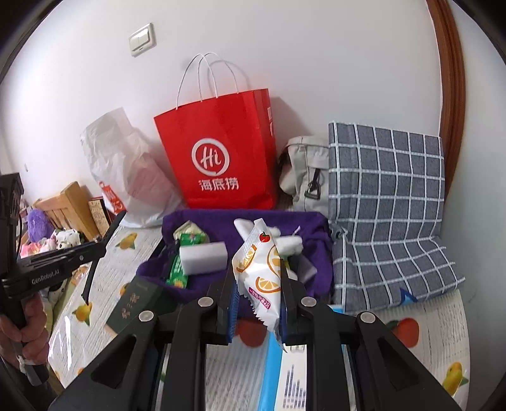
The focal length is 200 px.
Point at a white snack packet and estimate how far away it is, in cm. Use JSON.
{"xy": [257, 261], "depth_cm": 10.2}
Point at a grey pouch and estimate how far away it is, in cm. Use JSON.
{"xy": [304, 156], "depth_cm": 36.4}
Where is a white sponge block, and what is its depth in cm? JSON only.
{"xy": [199, 259], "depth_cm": 30.7}
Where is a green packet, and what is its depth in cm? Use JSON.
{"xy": [176, 279], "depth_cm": 32.8}
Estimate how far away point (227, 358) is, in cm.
22.4
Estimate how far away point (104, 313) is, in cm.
28.4
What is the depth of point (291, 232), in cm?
38.4
